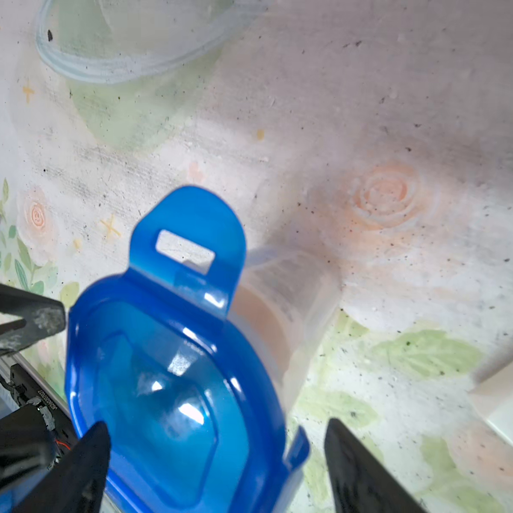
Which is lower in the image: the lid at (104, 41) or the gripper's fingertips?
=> the gripper's fingertips
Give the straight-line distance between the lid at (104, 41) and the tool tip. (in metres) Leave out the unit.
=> 0.306
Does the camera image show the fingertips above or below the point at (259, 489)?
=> above
